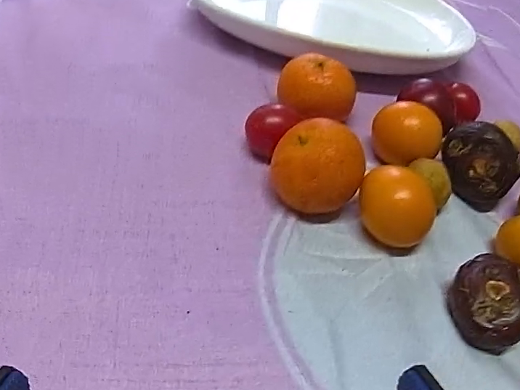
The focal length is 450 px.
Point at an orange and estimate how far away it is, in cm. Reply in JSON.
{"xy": [317, 160], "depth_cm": 18.2}
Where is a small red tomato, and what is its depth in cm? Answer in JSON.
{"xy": [269, 121], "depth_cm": 21.5}
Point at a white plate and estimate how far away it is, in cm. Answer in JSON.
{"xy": [382, 22], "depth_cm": 35.5}
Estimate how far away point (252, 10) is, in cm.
34.9
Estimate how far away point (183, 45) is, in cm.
30.8
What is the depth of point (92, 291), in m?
0.175
